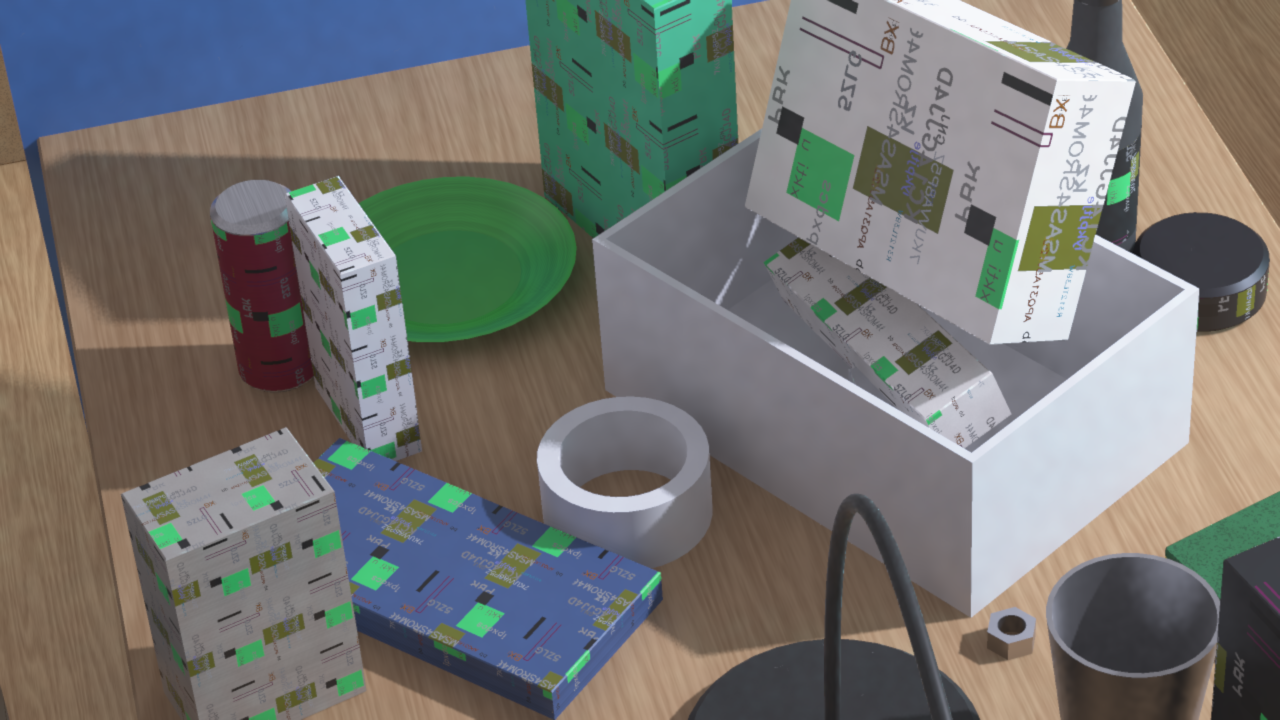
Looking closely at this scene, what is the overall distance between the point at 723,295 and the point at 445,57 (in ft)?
1.162

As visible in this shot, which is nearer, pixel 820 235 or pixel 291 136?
pixel 820 235

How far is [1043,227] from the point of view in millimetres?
1836

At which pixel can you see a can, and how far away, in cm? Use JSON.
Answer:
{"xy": [261, 285], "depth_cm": 199.6}

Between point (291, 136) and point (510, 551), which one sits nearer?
point (510, 551)

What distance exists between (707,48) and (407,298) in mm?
273

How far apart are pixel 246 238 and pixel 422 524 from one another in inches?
8.20

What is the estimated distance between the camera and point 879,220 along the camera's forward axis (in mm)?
1914

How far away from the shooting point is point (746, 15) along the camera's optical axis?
2344 mm

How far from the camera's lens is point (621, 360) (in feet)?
6.593

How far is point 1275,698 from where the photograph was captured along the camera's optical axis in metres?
1.625

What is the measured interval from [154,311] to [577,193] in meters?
0.286

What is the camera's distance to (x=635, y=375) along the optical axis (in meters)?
2.006

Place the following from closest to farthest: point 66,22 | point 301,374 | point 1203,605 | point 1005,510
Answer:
point 1203,605
point 1005,510
point 301,374
point 66,22

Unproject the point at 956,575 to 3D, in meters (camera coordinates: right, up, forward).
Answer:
(0.180, -0.123, 1.861)

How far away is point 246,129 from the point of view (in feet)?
7.461

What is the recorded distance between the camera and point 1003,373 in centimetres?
202.7

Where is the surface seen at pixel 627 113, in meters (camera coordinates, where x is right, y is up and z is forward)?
(-0.008, 0.154, 2.036)
